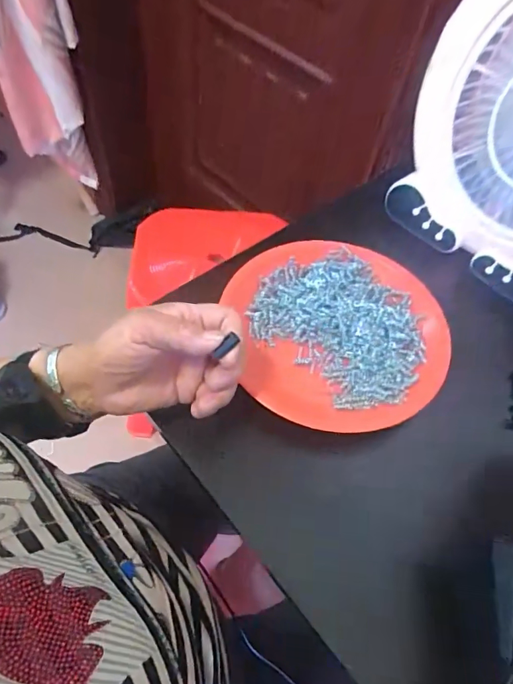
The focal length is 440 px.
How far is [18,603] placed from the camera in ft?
0.531

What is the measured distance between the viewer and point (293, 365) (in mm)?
395

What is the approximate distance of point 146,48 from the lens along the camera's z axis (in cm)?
112.4

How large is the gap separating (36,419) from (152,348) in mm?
111

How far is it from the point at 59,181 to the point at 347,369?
5.478 feet

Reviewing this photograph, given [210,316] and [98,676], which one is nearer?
[98,676]

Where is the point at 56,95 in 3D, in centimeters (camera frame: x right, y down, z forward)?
(-48.6, -56.3, 110.3)

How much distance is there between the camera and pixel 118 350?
0.279 metres

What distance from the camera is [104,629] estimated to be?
17.6 centimetres

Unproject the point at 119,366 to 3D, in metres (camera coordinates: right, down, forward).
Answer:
(-0.092, 0.020, 0.282)

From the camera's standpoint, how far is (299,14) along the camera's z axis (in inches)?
36.65

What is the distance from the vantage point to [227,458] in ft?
1.235

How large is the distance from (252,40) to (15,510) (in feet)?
3.465

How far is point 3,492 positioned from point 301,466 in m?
0.248

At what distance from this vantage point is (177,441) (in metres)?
0.360

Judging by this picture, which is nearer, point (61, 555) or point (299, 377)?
point (61, 555)

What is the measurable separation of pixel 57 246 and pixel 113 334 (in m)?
1.339

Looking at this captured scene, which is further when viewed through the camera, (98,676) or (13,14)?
(13,14)

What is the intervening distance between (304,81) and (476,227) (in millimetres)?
675

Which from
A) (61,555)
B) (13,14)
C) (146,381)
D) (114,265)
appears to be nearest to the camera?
(61,555)

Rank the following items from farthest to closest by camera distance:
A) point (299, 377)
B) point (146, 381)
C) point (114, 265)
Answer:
point (114, 265), point (299, 377), point (146, 381)

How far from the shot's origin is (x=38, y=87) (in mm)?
1100

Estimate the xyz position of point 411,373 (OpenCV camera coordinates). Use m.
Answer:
(0.127, 0.034, 0.385)
